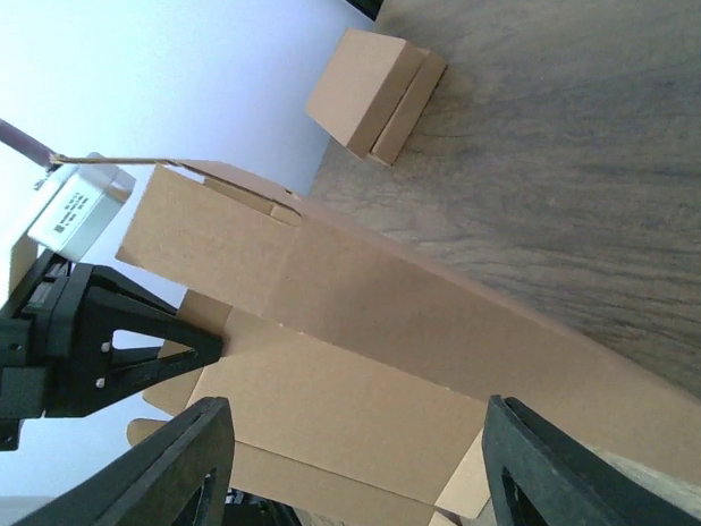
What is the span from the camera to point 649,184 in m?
0.281

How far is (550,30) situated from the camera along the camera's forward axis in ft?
1.296

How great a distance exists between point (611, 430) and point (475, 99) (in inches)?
14.08

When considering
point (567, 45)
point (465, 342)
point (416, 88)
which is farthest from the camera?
point (416, 88)

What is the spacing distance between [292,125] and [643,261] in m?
0.617

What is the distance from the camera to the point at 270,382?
276 mm

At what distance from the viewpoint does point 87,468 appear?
2.288 feet

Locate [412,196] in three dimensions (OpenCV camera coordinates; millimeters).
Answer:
(68, -73, 489)

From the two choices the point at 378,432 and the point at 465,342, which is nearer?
the point at 465,342

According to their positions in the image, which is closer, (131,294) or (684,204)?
(131,294)

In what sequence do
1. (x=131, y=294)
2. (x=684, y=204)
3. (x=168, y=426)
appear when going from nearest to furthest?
(x=168, y=426)
(x=131, y=294)
(x=684, y=204)

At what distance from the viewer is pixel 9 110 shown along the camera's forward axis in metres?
0.578

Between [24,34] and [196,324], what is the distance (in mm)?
569

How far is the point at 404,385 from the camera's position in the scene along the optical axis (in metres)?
0.286

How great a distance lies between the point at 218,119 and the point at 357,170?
261 millimetres

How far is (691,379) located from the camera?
23.1 centimetres

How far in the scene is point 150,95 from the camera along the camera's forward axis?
653mm

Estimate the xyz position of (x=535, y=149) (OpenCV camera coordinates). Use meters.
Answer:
(0.155, -0.095, 0.366)

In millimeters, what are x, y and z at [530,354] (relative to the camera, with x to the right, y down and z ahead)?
(70, 35, 171)

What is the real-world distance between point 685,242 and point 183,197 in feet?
0.898

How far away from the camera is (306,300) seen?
143 millimetres

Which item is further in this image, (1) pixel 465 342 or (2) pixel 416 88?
(2) pixel 416 88

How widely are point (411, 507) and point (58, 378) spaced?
244 mm
